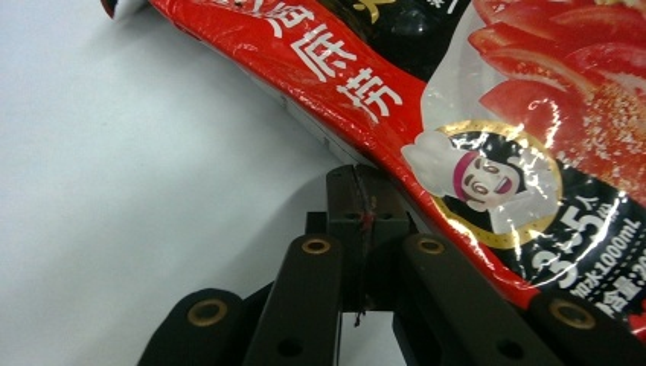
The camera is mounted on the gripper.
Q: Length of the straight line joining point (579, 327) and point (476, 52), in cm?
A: 8.2 centimeters.
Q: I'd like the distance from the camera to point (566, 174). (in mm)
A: 84 millimeters.
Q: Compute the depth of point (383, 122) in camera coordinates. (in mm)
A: 85 millimeters.
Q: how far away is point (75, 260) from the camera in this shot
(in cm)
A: 10.5 centimeters.
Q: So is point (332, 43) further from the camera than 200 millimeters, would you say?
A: No.
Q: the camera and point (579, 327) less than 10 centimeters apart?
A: Yes.
